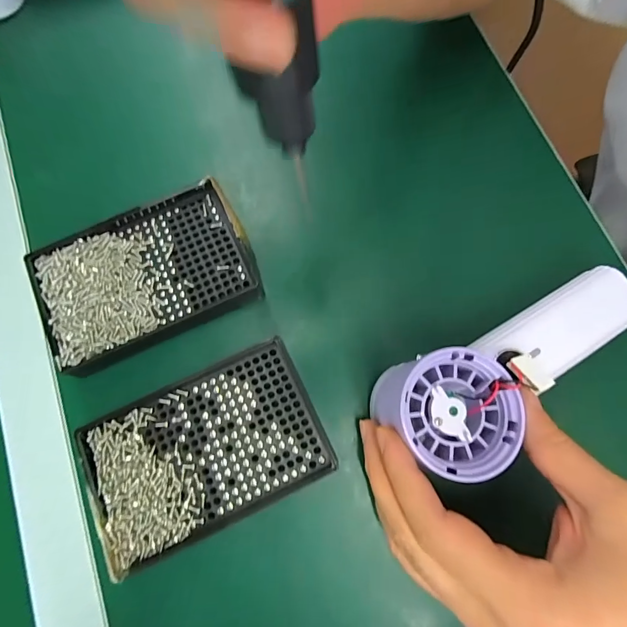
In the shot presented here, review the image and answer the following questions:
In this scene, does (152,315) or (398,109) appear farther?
(398,109)

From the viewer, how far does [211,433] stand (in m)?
0.226

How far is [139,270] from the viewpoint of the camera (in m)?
0.249

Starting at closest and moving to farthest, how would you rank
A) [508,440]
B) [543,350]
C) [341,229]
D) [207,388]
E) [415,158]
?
[508,440] < [543,350] < [207,388] < [415,158] < [341,229]

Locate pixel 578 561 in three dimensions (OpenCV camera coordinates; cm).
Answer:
(10.4, 9.7, 14.4)

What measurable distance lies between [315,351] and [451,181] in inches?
8.35

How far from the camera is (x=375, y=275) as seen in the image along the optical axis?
1.264 ft

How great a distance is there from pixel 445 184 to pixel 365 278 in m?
0.117

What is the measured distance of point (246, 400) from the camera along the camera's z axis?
0.755 ft

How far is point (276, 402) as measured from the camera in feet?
0.753

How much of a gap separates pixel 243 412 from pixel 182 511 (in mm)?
64

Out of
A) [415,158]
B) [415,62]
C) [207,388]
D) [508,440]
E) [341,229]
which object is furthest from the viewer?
[341,229]

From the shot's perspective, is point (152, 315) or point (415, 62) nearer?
point (152, 315)

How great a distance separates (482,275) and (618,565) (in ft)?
0.860

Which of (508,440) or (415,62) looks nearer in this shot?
(508,440)

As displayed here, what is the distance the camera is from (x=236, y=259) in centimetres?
25.1

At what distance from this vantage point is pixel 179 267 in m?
0.250

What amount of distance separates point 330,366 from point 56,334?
0.243 metres

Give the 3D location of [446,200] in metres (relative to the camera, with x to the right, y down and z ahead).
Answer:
(0.126, -0.108, 0.350)

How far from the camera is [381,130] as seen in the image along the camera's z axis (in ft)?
1.058

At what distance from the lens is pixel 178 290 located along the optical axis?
0.810 ft

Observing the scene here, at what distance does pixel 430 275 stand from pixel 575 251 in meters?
0.123

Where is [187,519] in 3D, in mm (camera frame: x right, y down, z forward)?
(-73, 119, 213)
